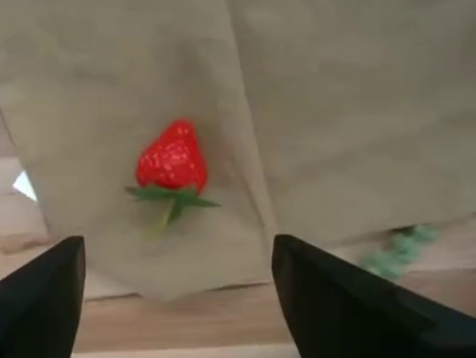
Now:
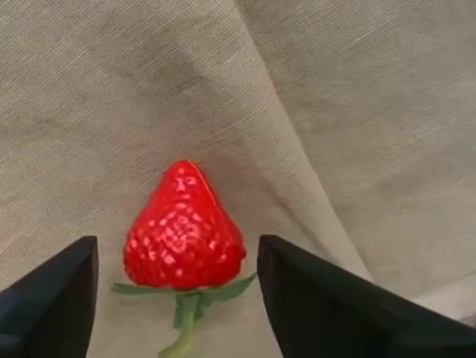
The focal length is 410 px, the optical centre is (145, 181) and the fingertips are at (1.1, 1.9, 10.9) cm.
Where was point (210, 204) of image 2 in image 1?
[194, 147]
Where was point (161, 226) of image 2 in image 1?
[166, 149]
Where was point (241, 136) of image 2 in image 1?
[219, 114]
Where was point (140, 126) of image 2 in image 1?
[164, 92]
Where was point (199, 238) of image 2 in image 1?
[185, 161]
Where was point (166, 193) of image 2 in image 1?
[171, 133]
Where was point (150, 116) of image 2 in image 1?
[171, 88]
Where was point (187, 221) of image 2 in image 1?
[181, 150]
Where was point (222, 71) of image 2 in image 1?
[218, 74]
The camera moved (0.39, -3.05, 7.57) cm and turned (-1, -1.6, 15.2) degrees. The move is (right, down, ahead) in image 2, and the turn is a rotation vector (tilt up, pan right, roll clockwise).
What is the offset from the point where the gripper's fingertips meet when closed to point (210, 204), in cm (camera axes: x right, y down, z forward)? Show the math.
Match in image 1: (194, 147)
Lens distortion: small
Without the rotation = (194, 147) rotated by (1, 1.6, -15.2) degrees = (194, 126)
Parallax in y = 126 - 204 = -78 px
Pixels from centre = 126 - 181 = -55 px
Depth = (focal length * move down - pixels from centre * move ahead) / parallax = (410 * (-3.05) - (-55) * 7.57) / (-78) = (-1250.5 - (-416.35)) / (-78) = -834.15 / (-78) = 10.7 cm
Right of the camera = (x - centre x) * depth / focal length = (210 - 145) * 10.7 / 410 = 1.7 cm
Down from the camera = (y - centre y) * depth / focal length = (204 - 181) * 10.7 / 410 = 0.6 cm
From the fingertips = (right, down, depth) - fingertips = (1.7, 0.6, 10.7) - (1.1, 1.9, 10.9) = (0.6, -1.3, -0.2) cm
Between the fingers? maybe
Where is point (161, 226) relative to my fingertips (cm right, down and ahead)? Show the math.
Match in image 1: (166, 149)
Lens distortion: small
Without the rotation = (166, 149) rotated by (1, 1.6, -15.2) degrees = (167, 136)
Parallax in y = 136 - 226 = -90 px
Pixels from centre = 136 - 181 = -45 px
Depth = (focal length * move down - pixels from centre * move ahead) / parallax = (410 * (-3.05) - (-45) * 7.57) / (-90) = (-1250.5 - (-340.65)) / (-90) = -909.85 / (-90) = 10.1 cm
Right of the camera = (x - centre x) * depth / focal length = (161 - 145) * 10.1 / 410 = 0.4 cm
Down from the camera = (y - centre y) * depth / focal length = (226 - 181) * 10.1 / 410 = 1.1 cm
From the fingertips = (right, down, depth) - fingertips = (0.4, 1.1, 10.1) - (1.1, 1.9, 10.9) = (-0.7, -0.8, -0.8) cm
Between the fingers? yes
